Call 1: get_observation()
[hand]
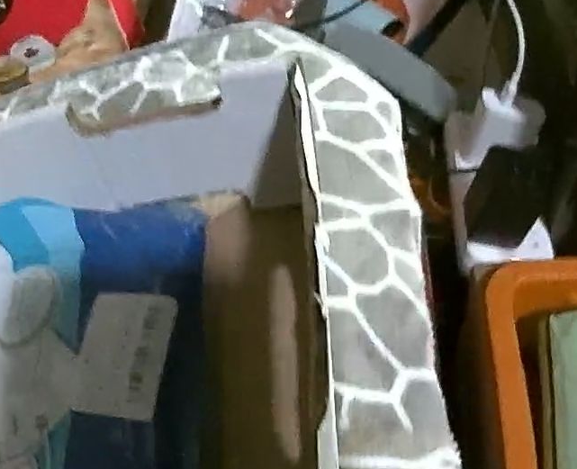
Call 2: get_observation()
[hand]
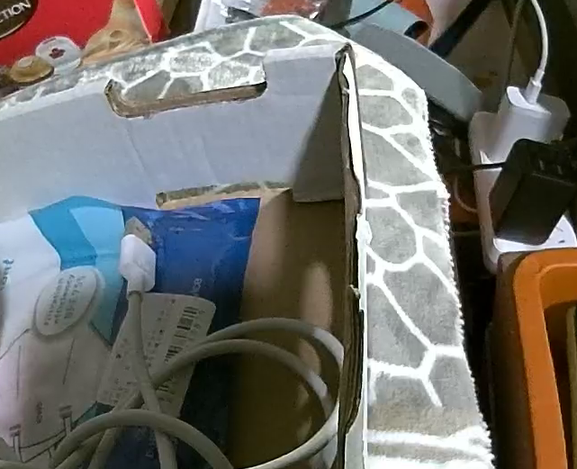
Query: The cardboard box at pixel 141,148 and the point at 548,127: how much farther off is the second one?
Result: 201 mm
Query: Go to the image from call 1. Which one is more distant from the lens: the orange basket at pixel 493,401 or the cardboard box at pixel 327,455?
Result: The orange basket
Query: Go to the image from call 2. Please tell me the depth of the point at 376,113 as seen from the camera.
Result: 158 mm
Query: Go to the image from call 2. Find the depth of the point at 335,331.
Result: 165 mm
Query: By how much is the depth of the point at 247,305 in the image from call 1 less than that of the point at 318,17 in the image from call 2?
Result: 410 mm
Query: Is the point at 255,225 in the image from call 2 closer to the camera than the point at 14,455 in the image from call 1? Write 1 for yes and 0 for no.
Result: 0
